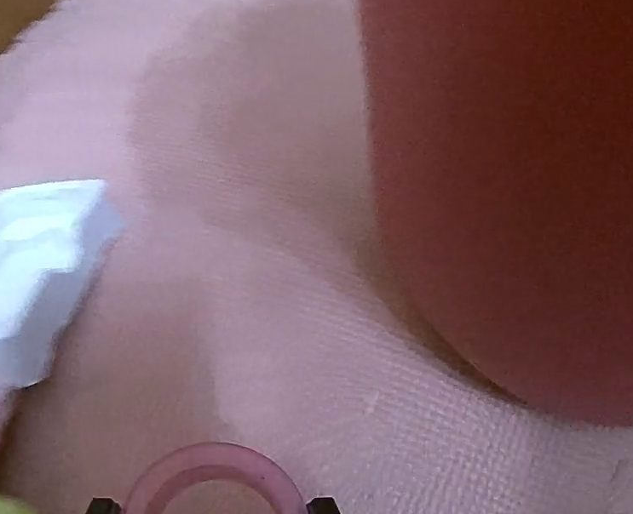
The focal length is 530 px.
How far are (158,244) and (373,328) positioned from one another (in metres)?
0.128

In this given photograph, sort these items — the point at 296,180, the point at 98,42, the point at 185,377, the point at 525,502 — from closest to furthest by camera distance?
1. the point at 525,502
2. the point at 185,377
3. the point at 296,180
4. the point at 98,42

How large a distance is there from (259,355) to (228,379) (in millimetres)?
19

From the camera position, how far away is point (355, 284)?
26.4 centimetres

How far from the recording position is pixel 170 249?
0.284 m

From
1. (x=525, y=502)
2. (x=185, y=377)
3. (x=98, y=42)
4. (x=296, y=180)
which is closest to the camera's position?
(x=525, y=502)

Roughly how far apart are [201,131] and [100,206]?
0.309ft

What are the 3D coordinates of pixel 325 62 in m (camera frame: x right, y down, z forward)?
(0.011, -0.144, 0.369)

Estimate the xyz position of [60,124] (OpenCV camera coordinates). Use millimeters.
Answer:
(-187, -110, 359)

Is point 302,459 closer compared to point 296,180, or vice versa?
point 302,459

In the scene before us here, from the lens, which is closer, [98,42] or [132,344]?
[132,344]

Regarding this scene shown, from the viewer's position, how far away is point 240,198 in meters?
0.300

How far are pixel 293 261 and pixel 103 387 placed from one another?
0.384 ft

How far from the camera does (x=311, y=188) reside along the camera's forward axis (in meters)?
0.301

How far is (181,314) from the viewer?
0.856 feet

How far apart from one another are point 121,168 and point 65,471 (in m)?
0.194

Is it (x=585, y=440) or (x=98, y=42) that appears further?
(x=98, y=42)

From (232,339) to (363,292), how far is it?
0.069 m

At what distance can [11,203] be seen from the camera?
0.858 ft

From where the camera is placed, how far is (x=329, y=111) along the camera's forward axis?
338 millimetres

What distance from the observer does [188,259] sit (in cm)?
27.9

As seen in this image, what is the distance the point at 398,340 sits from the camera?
0.247m

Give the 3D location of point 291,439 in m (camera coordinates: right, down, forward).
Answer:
(-0.010, 0.080, 0.223)
